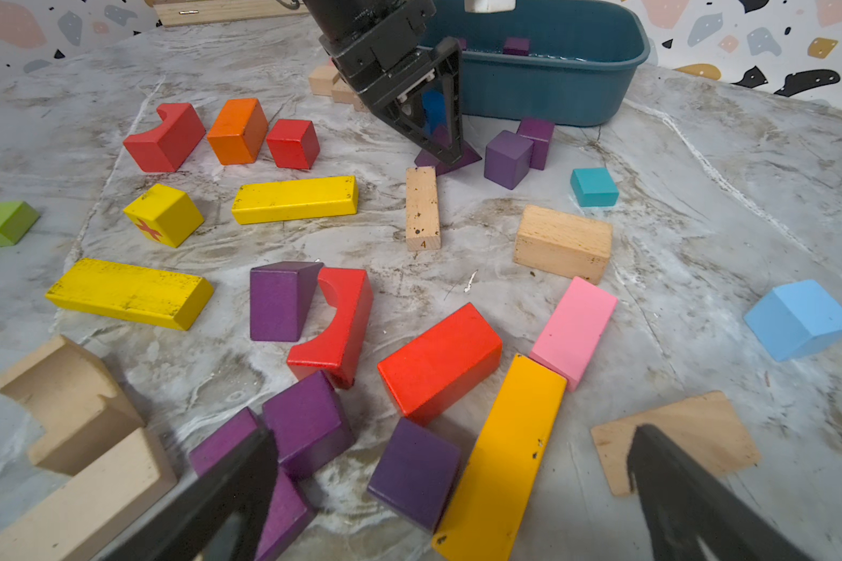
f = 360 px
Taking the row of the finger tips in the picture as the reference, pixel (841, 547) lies below it.
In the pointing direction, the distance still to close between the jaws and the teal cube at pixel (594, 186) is 21.2 centimeters.
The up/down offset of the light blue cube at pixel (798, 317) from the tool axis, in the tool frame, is 3.4 centimeters down.
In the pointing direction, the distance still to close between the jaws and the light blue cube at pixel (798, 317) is 9.6 centimeters.
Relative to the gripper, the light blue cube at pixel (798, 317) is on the right.
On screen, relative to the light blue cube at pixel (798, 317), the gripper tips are lower.
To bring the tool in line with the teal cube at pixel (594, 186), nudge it right.
